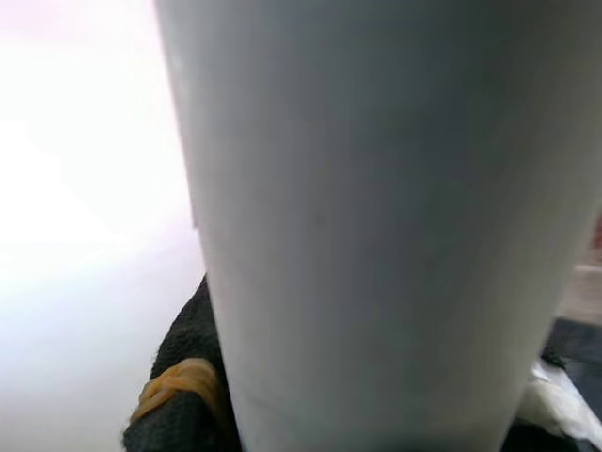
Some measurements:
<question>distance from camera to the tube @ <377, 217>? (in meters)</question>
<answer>0.05</answer>
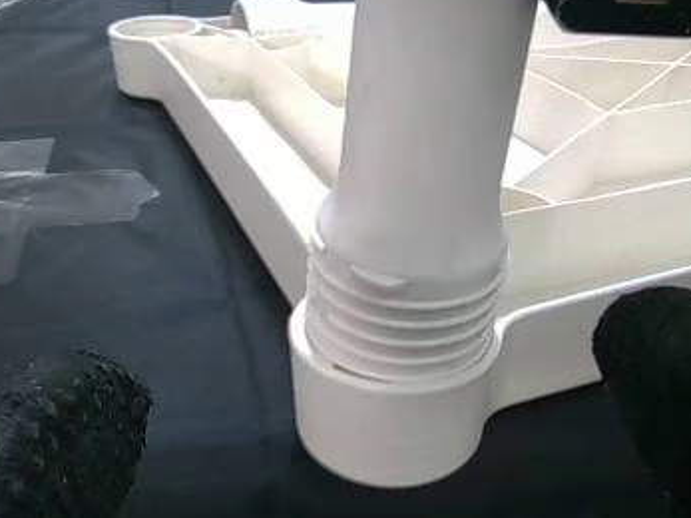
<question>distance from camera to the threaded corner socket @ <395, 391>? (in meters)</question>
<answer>0.21</answer>
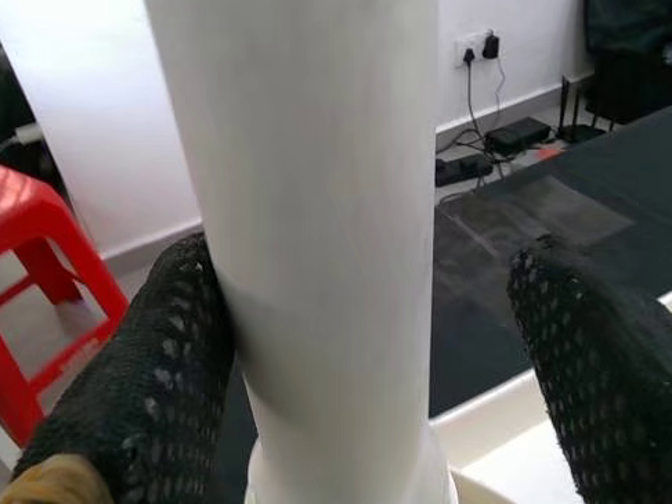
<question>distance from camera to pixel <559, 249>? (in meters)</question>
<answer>0.09</answer>
